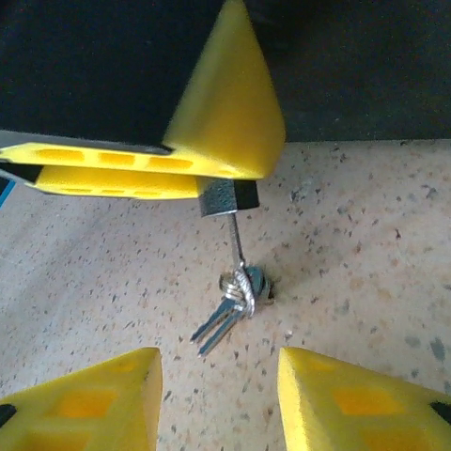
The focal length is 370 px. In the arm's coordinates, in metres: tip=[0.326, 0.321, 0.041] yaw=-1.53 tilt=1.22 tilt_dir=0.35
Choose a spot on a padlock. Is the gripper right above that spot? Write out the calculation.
Padlock: at (228, 199)
Where the gripper would land: (284, 389)
Offset right in the image ≈ 0.016 m (as if seen from straight overhead; perspective puts the point's pixel left of the landing spot)
Offset up in the image ≈ 0.036 m
Image right, in the arm's axes = (cos(yaw), sin(yaw)) = (cos(-1.53), sin(-1.53)) = (0.041, -0.999)
Image up, in the arm's axes = (-sin(yaw), cos(yaw)) = (0.999, 0.041)
Move = offset right · image right + offset up · image up = 0.016 · (0.041, -0.999) + 0.036 · (0.999, 0.041) = (0.037, -0.015) m
Goal = tip + move = (0.326, 0.321) + (0.037, -0.015) = (0.363, 0.306) m
Length of the move = √(0.037² + (-0.015)²) = 0.040 m
Lined up (within 0.02 m)? 0.040 ≥ 0.02, so no
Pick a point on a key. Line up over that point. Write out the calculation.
Key: at (220, 331)
Where the gripper would land: (284, 389)
Offset right in the image ≈ -0.025 m
Offset up in the image ≈ 0.025 m
Image right, in the arm's axes = (cos(yaw), sin(yaw)) = (cos(-1.53), sin(-1.53)) = (0.041, -0.999)
Image up, in the arm's axes = (-sin(yaw), cos(yaw)) = (0.999, 0.041)
Move = offset right · image right + offset up · image up = -0.025 · (0.041, -0.999) + 0.025 · (0.999, 0.041) = (0.024, 0.026) m
Goal = tip + move = (0.326, 0.321) + (0.024, 0.026) = (0.350, 0.347) m
Length of the move = √(0.024² + 0.026²) = 0.035 m
Lined up already (within 0.02 m)? 0.035 ≥ 0.02, so no
